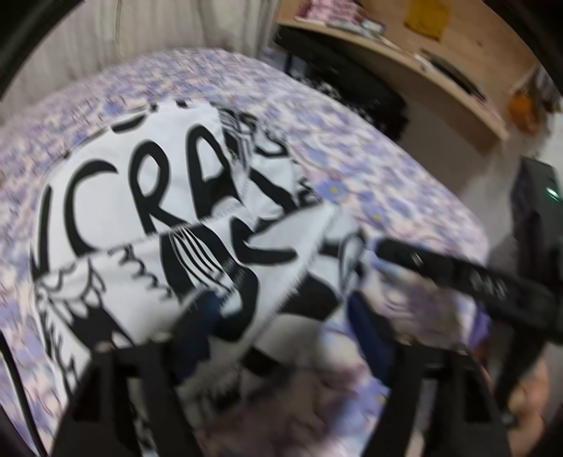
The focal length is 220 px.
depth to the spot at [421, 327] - 7.0 in
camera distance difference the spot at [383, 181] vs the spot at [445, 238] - 2.7 in
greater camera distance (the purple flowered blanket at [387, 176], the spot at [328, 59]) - the spot at [328, 59]
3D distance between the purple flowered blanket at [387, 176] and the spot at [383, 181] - 1.1 in
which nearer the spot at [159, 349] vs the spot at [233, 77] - the spot at [159, 349]
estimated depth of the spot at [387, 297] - 8.0 in
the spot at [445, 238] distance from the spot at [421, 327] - 6.9 in
